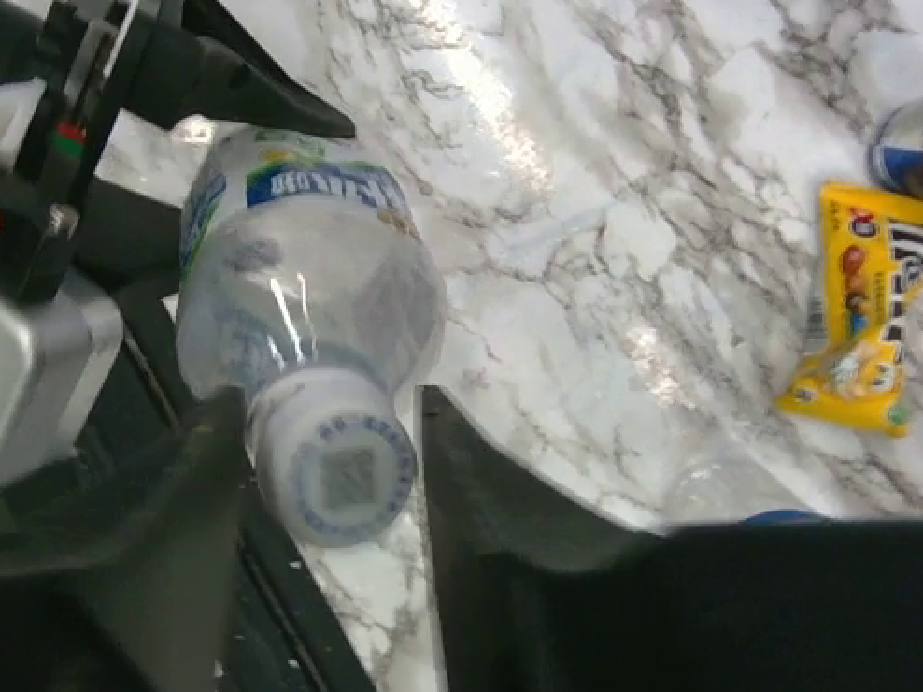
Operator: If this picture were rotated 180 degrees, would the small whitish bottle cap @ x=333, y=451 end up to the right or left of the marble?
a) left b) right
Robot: b
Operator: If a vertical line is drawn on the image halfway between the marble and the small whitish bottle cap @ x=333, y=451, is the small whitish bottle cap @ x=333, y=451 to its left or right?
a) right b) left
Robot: b
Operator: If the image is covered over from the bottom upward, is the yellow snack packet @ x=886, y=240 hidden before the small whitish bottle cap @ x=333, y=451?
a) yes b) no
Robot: b
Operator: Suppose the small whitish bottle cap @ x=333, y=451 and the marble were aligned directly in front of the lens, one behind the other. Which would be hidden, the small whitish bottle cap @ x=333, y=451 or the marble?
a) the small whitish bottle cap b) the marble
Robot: b
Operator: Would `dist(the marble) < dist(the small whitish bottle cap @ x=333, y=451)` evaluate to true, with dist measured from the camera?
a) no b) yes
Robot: a
